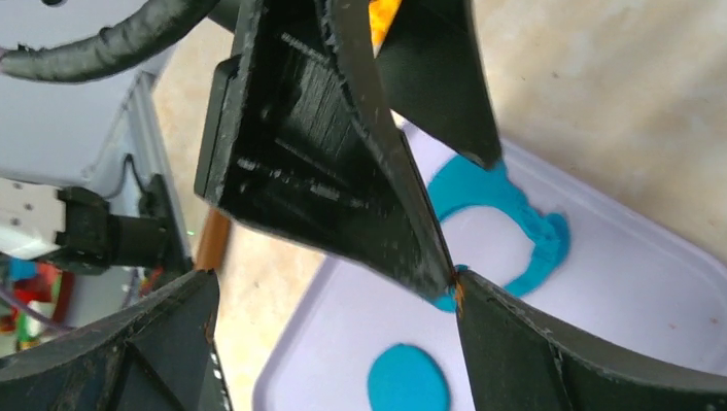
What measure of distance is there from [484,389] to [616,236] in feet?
0.490

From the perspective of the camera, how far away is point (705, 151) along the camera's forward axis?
21.0cm

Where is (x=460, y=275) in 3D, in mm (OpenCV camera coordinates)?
(31, 22, 143)

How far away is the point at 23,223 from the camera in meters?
0.399

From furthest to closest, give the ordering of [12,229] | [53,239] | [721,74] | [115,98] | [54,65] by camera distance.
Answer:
[115,98]
[53,239]
[12,229]
[721,74]
[54,65]

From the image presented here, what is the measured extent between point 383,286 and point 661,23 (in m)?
0.221

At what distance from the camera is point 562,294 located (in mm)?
239

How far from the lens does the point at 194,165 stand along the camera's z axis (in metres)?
0.543

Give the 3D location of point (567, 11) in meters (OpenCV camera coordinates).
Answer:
(0.117, -0.111, 0.261)

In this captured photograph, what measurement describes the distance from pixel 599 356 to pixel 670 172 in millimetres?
178

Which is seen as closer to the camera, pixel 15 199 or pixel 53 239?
pixel 15 199

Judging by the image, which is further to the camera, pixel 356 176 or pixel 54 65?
pixel 356 176

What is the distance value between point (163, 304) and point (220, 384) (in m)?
0.385

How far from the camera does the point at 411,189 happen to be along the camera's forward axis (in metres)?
0.127

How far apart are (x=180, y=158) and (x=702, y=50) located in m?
0.533

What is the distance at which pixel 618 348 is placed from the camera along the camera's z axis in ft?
0.284

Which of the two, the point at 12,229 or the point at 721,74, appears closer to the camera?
the point at 721,74

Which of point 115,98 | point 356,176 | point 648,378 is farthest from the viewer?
point 115,98

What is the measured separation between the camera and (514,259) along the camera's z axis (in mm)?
260

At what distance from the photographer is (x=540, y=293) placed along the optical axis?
0.811 feet

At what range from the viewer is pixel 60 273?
775mm

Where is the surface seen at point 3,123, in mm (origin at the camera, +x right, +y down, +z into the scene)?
(-558, -128, 662)

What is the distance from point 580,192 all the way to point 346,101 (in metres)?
0.180
